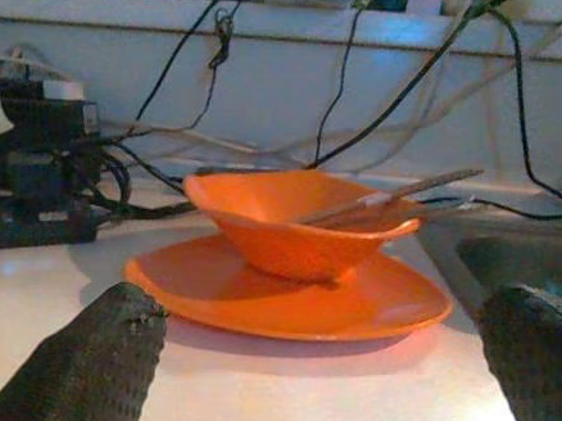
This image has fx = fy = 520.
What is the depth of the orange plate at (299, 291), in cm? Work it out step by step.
Actual size ≈ 23.1 cm
Edge pixels: (125, 271), (449, 310)
Size in pixels = sqrt((449 - 125)^2 + (310 - 271)^2) = 326 px
Distance = focal length * actual size / size in pixels = 520 * 23.1 / 326 = 36.8 cm
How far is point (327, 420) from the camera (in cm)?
27.1
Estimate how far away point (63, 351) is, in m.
0.074
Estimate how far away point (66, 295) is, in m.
0.385
